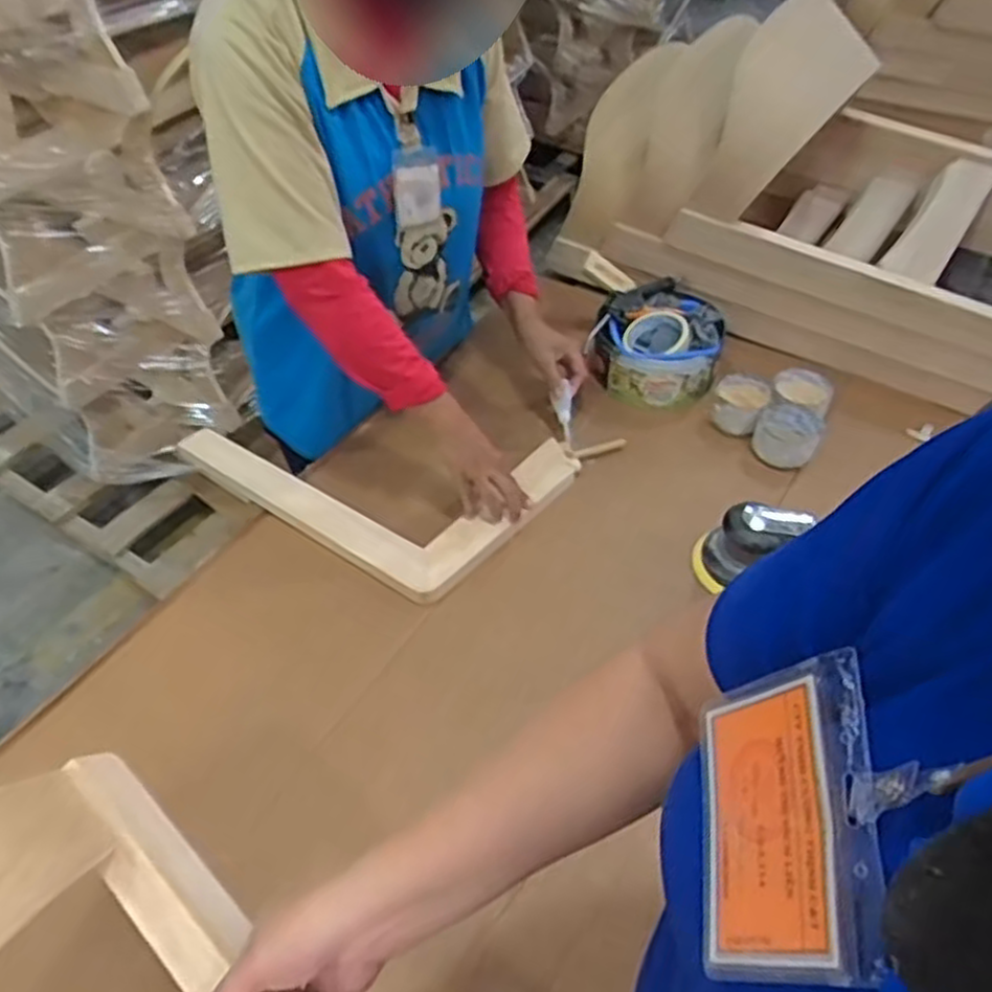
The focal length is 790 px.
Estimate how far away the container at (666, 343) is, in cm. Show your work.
Opposite edges: (590, 343), (724, 343)
Actual size ≈ 19.8 cm
Size in the image = 724 - 590 = 134 px
Distance = focal length × actual size / size in the image = 790 × 19.8 / 134 = 116.7 cm
